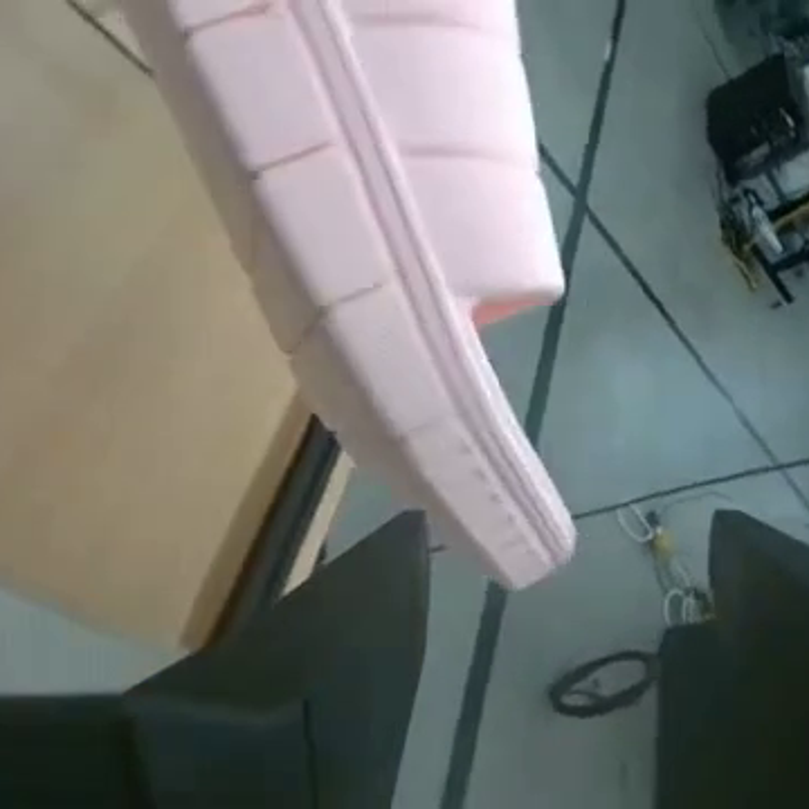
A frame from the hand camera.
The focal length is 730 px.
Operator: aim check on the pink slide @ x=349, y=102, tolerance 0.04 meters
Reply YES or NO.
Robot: NO.
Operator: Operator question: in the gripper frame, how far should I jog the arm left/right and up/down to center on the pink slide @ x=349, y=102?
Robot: Left 0.035 meters / up 0.061 meters.
